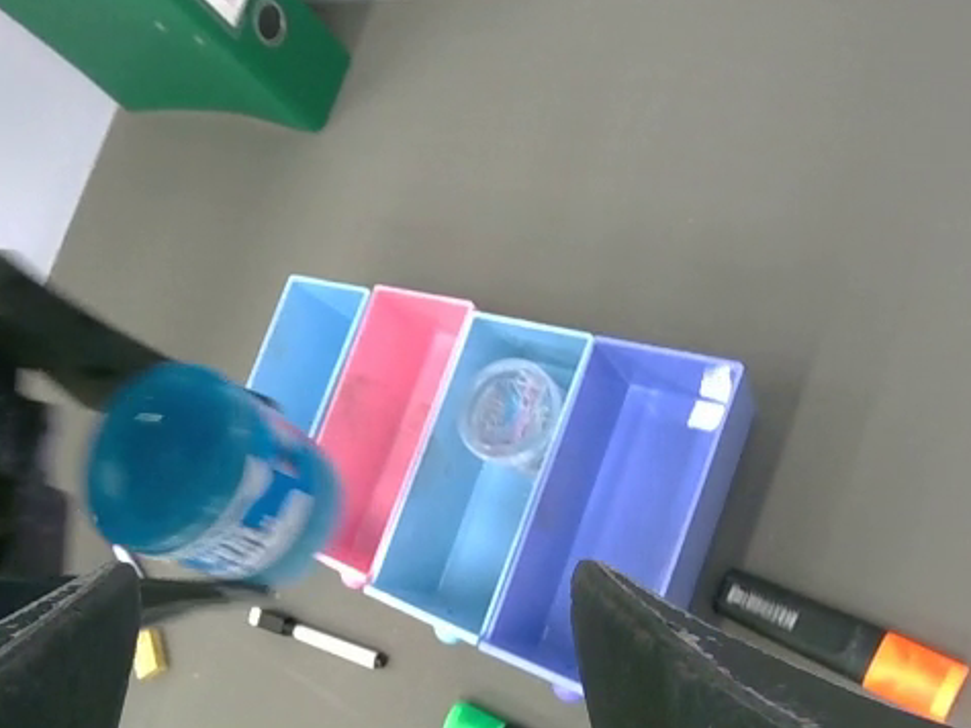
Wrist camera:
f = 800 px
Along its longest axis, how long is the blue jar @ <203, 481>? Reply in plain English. Best guess, 8.7cm.
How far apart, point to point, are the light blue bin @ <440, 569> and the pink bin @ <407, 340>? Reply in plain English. Estimated: 14.9cm.
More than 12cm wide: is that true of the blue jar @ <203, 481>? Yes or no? No
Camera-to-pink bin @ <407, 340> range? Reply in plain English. Looks like 52.2cm.
